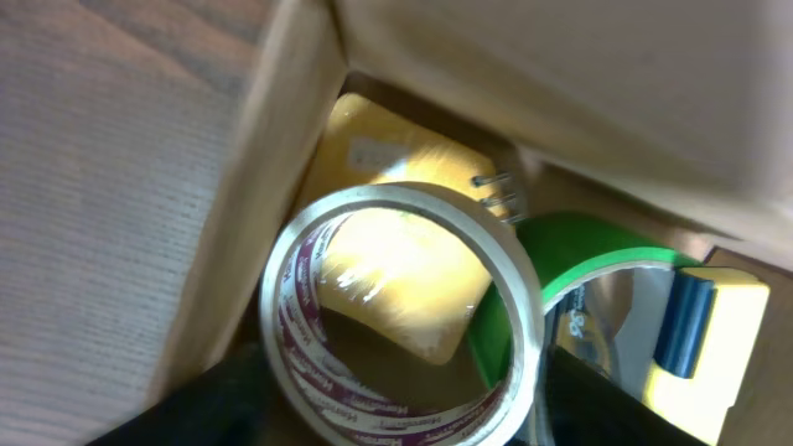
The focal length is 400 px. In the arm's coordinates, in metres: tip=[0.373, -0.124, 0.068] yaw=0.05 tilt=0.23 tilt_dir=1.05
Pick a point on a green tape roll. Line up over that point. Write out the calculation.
Green tape roll: pixel (579, 247)
Where the gripper would land: (374, 255)
Error right in the image ≈ 0.065 m
Error up in the image ≈ 0.016 m
Image right, in the arm's axes = (cos(yaw), sin(yaw)) = (cos(0.05), sin(0.05)) = (0.999, 0.050)
Image up, in the arm's axes = (-sin(yaw), cos(yaw)) = (-0.050, 0.999)
Move = error right * image right + error up * image up = 0.065 * (0.999, 0.050) + 0.016 * (-0.050, 0.999) = (0.064, 0.019) m
Target = tip + move = (0.373, -0.124) + (0.064, 0.019) = (0.437, -0.105) m
Length of the move = sqrt(0.064^2 + 0.019^2) = 0.067 m
Lined up before the move (within 0.02 m)? 0.067 >= 0.02, so no
